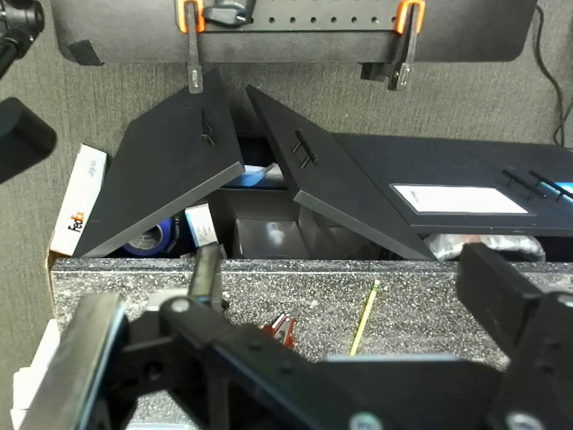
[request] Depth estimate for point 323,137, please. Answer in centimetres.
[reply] Its depth is about 120.2 centimetres.
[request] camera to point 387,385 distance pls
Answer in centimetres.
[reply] 9.1 centimetres from the camera.
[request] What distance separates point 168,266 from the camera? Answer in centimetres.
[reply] Point 168,266 sits about 65.4 centimetres away.
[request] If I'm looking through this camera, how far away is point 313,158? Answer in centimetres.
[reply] Point 313,158 sits about 78.0 centimetres away.
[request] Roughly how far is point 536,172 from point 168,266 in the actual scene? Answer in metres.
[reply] Somewhere around 1.137 metres.
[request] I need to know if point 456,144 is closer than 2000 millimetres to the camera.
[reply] yes
